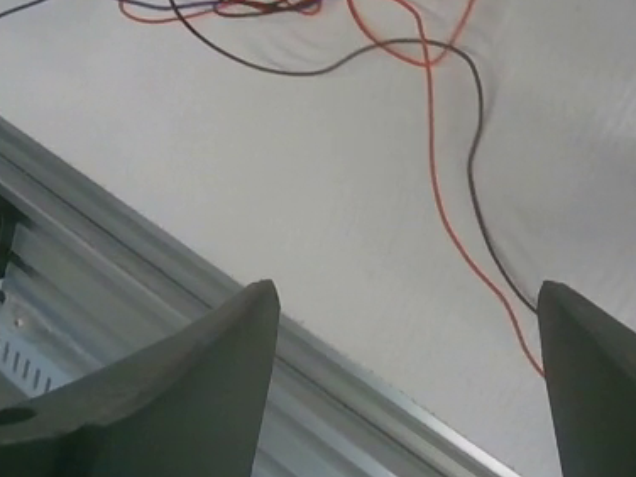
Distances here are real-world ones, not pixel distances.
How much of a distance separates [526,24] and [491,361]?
0.15 metres

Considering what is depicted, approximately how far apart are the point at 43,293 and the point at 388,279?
252mm

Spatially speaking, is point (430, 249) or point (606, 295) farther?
point (430, 249)

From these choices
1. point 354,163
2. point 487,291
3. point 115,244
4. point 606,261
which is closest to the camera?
point 606,261

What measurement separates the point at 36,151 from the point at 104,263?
8.4cm

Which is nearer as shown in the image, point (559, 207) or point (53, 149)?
point (559, 207)

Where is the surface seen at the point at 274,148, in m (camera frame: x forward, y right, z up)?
(0.342, -0.020, 0.047)

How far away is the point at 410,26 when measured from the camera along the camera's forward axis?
0.29 metres

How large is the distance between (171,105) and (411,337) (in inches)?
7.12

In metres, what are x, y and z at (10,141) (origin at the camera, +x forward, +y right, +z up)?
(0.451, -0.192, 0.063)

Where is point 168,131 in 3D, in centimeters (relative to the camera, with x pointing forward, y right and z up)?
(37.8, -8.0, 6.0)

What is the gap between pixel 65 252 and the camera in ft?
1.45

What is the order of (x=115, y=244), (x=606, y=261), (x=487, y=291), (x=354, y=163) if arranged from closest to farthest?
(x=606, y=261), (x=487, y=291), (x=354, y=163), (x=115, y=244)

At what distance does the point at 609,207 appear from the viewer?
0.26 m

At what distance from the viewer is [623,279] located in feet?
0.86

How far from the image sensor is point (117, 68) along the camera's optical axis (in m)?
0.39

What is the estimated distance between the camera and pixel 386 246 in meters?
0.32

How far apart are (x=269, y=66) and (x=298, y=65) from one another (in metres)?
0.02

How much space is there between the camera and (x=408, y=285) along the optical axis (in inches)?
12.41

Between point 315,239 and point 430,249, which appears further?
point 315,239

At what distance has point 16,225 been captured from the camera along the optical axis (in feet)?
1.52

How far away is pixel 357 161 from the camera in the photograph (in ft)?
1.04
